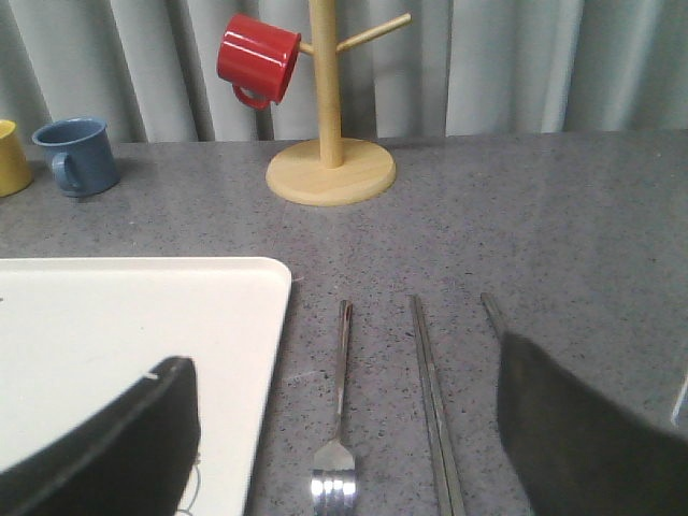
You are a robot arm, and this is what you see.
The camera's distance to the tray located at 129,321 comes out to 0.418 m.
The silver fork located at 339,409 lies roughly 0.236 m from the fingertips.
The lateral offset of the tray located at 129,321 from the gripper fingertips is 0.171 m to the left.
